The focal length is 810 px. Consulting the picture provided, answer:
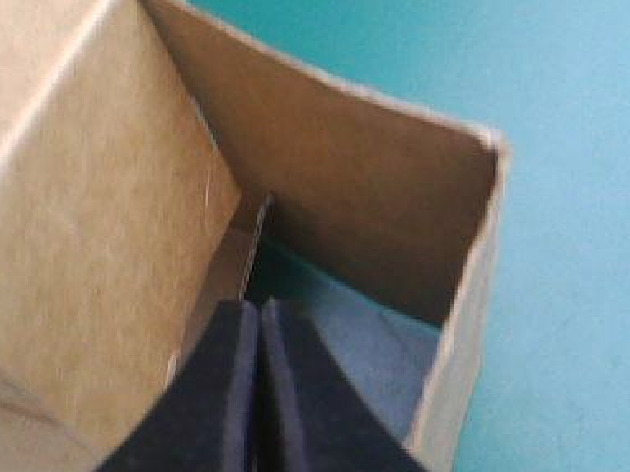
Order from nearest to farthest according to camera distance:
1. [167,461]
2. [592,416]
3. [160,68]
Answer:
1. [167,461]
2. [160,68]
3. [592,416]

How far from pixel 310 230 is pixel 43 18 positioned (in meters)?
0.146

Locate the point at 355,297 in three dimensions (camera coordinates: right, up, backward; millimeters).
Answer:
(17, -26, -357)

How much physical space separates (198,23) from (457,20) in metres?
0.200

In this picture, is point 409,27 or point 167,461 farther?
point 409,27

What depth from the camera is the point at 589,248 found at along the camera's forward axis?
35.1cm

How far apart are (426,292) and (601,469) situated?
9.5 cm

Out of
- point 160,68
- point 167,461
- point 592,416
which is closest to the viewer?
point 167,461

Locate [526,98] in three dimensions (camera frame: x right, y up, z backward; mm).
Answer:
(95, 62, -371)

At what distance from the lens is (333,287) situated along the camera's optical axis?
1.180 feet

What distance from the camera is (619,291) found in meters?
0.345

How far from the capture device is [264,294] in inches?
14.20

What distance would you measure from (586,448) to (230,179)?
0.558 feet

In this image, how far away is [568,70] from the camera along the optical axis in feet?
1.217

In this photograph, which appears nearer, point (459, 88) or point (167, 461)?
point (167, 461)

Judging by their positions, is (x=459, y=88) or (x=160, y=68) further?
(x=459, y=88)

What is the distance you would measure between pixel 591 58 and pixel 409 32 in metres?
0.081

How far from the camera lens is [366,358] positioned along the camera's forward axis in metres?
0.350

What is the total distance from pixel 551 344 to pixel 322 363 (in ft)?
0.859

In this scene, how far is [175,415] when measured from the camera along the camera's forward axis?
0.088m

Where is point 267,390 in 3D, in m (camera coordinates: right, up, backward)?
(-0.006, -0.018, -0.100)

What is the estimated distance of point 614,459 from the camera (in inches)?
13.04

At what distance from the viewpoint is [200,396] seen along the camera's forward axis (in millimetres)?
91
